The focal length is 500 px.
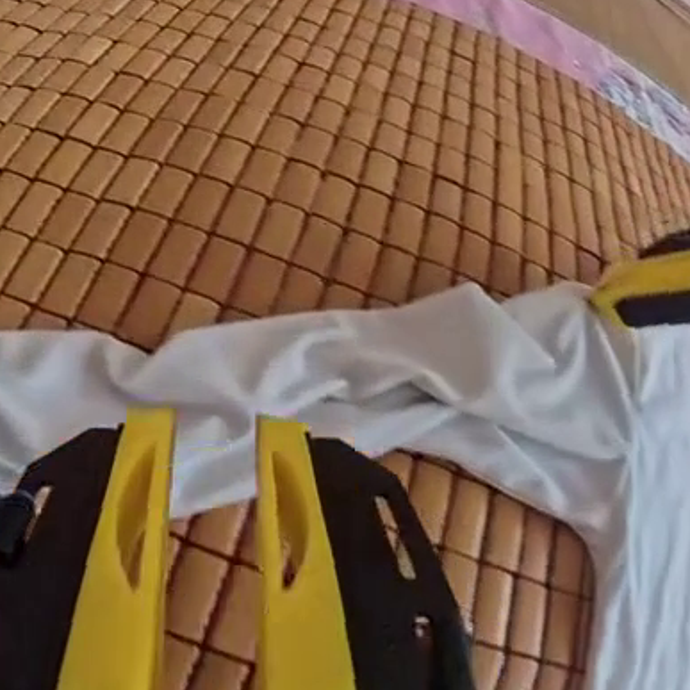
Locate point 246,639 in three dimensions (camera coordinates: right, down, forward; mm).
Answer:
(-40, 134, 200)

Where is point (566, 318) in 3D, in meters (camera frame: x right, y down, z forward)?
(0.148, -0.020, 0.325)

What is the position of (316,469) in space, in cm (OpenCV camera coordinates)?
(-0.5, 2.5, 9.9)

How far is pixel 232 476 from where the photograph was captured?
0.229 m

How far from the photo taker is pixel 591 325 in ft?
1.081

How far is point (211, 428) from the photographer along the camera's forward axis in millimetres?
235

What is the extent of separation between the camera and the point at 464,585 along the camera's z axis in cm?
26.1

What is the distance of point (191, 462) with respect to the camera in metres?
0.226

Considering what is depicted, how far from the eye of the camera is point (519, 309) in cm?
32.4

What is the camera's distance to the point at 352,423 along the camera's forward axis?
0.258 meters

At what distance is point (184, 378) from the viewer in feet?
0.788

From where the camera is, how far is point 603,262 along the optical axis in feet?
1.336
